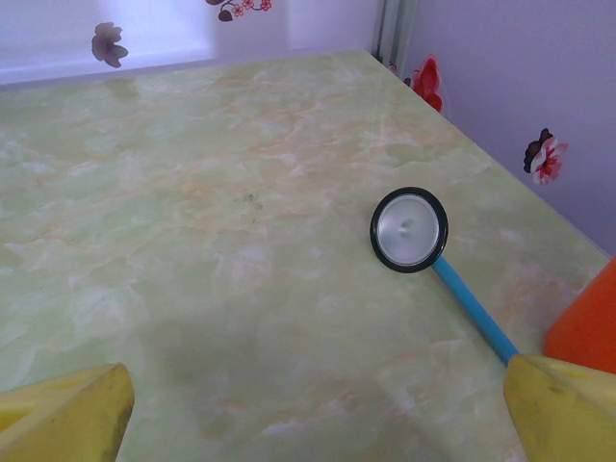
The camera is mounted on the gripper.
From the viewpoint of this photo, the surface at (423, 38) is 42.1 centimeters away.
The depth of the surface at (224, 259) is 21.2 centimeters.
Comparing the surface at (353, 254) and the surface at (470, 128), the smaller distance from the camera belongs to the surface at (353, 254).
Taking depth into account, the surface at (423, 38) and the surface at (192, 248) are 36.4 centimeters apart.
